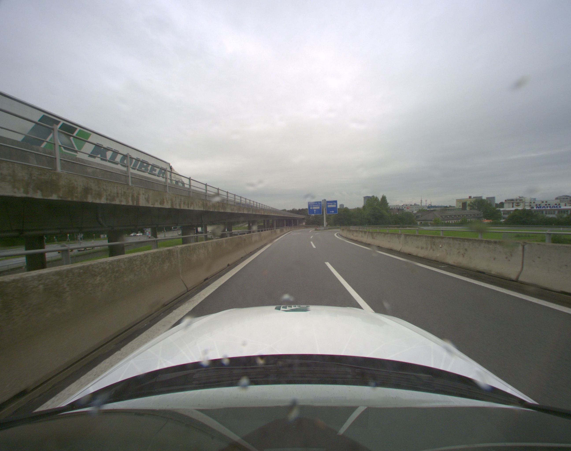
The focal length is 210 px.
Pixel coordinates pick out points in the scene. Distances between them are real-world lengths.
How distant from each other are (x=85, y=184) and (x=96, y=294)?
4.81 meters

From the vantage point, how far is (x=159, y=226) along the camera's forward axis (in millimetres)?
12342

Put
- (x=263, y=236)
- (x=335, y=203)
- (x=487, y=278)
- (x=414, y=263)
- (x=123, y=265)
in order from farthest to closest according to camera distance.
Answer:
(x=335, y=203) → (x=123, y=265) → (x=263, y=236) → (x=414, y=263) → (x=487, y=278)

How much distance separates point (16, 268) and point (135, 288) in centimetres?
6638

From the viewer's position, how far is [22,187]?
448 centimetres

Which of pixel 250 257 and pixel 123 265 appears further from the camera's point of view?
pixel 123 265

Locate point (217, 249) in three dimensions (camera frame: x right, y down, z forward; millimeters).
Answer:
(-2421, 822, 7140)

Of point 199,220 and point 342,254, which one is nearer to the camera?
point 342,254

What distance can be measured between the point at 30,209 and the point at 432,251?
15.1 metres

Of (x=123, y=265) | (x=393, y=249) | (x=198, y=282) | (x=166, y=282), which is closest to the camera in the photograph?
(x=166, y=282)

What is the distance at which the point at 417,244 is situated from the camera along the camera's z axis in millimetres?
10141

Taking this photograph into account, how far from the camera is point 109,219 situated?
419 inches

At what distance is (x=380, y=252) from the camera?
11791 mm

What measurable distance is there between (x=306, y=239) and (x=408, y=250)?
14610mm

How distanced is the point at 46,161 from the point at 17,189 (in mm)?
2664

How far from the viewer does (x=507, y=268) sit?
5737 millimetres

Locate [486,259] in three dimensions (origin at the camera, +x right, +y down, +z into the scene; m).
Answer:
(5.92, 1.03, 6.41)

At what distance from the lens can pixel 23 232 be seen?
6.14 m

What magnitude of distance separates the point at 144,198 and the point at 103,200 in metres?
1.80

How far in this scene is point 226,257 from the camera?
7.94m

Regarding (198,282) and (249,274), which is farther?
(249,274)

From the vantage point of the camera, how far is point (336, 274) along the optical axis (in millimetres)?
6513

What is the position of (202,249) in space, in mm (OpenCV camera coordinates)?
(-2474, 720, 6087)
